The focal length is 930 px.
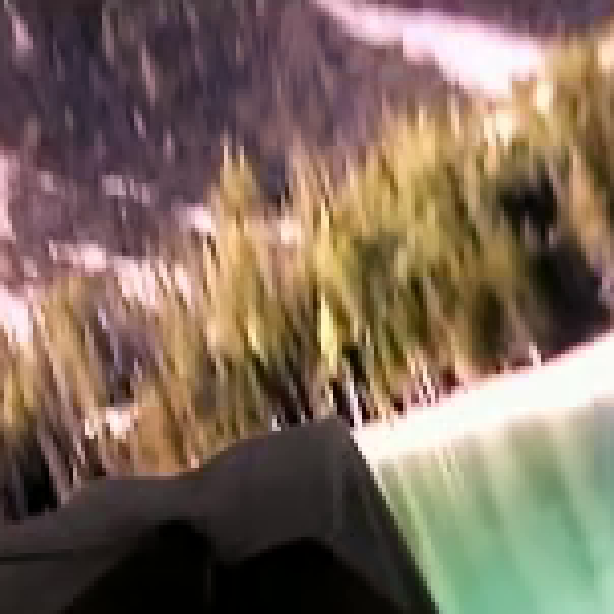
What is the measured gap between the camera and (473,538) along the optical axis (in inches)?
10.56

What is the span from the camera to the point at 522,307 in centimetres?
27.6

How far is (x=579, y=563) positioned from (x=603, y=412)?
0.139ft

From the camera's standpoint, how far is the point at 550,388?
271mm

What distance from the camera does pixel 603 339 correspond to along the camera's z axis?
27.1 centimetres

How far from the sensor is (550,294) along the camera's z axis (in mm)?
276

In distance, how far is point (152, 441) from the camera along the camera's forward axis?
0.951 feet

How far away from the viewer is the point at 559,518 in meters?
0.265

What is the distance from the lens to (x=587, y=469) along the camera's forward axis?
0.266 meters

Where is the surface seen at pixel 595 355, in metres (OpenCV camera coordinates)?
(0.080, 0.014, 0.271)

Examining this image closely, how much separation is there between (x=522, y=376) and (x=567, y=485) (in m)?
0.033

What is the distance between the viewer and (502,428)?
272 mm

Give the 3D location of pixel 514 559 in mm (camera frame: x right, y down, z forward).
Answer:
(58, 71, 265)

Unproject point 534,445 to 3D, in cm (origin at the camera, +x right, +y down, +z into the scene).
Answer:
(6.4, 3.9, 27.0)
